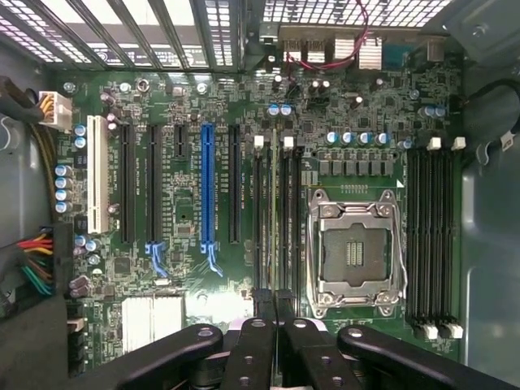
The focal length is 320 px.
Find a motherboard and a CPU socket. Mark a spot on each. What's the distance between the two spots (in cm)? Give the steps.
Motherboard: pixel (212, 188), depth ≈ 24.8 cm
CPU socket: pixel (353, 249), depth ≈ 25.5 cm
Difference across the image ≈ 12.1 cm
Depth difference = 25.5 - 24.8 = 0.7 cm
Total distance = √(difference across the image² + depth difference²) = √(12.1² + 0.7²) = 12.1 cm
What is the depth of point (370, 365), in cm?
9.4
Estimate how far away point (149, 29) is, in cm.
18.5
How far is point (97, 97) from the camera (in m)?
0.24
